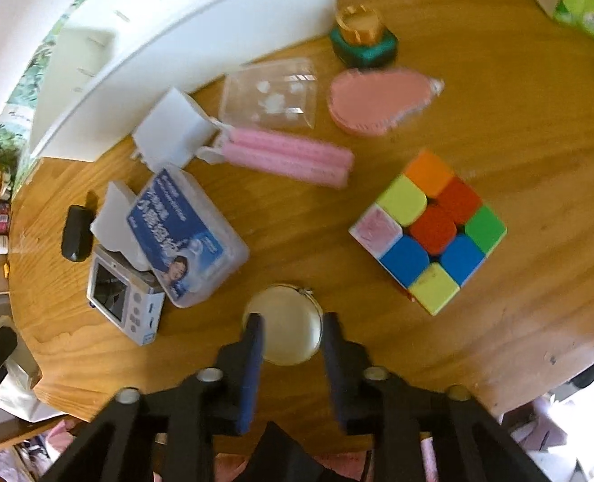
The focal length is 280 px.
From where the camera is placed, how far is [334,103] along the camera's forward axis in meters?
0.16

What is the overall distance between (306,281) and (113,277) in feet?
0.55

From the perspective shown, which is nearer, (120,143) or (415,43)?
(415,43)

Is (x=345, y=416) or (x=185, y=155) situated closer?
(x=345, y=416)

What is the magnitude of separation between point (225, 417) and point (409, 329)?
0.14 meters

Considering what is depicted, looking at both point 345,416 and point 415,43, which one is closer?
point 345,416

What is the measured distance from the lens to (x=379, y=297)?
16.9cm

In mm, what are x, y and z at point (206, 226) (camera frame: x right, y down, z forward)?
(-56, -9, 165)

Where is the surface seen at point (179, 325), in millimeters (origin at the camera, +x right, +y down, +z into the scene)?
(-98, 70, 209)

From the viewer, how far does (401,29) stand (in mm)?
164

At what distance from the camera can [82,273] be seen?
25.2 centimetres

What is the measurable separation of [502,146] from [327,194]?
5.24 inches

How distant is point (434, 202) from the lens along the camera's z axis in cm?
11.1

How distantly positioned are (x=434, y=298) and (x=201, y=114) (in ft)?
0.62

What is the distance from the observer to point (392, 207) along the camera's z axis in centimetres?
11.5

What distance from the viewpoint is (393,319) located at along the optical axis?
6.52 inches

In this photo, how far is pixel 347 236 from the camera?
0.17 m
